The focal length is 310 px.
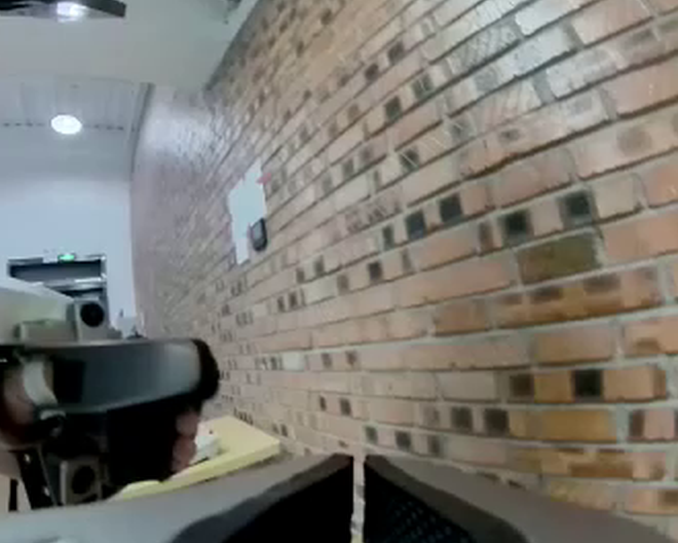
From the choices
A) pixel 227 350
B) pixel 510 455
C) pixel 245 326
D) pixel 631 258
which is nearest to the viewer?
pixel 631 258

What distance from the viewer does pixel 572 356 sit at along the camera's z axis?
354mm

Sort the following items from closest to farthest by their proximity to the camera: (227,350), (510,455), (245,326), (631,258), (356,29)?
(631,258), (510,455), (356,29), (245,326), (227,350)

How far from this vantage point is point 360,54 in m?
0.662

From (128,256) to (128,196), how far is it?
109.4 cm

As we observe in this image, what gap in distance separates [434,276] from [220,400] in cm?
141.8

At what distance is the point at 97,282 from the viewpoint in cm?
473.3

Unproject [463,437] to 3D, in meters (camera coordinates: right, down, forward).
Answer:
(0.223, 0.295, 0.483)

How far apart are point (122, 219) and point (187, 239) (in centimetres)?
442.8

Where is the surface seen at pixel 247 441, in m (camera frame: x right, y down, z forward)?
(-0.325, 0.582, 0.963)

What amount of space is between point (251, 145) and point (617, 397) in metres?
1.216

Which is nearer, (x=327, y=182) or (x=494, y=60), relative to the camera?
(x=494, y=60)

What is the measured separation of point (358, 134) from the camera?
67.3cm

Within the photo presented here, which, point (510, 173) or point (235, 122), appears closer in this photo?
point (510, 173)

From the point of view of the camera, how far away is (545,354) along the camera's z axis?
0.384 meters

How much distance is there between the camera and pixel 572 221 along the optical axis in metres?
0.359

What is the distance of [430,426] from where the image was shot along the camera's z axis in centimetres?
53.7

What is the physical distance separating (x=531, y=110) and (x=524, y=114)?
1.1 centimetres

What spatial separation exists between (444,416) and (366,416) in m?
0.218

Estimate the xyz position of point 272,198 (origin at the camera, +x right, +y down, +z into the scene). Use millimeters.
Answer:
(-212, -233, 973)

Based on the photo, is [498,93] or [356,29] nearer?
[498,93]

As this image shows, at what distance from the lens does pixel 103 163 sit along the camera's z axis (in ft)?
16.030

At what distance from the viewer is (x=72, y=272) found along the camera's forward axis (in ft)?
15.002
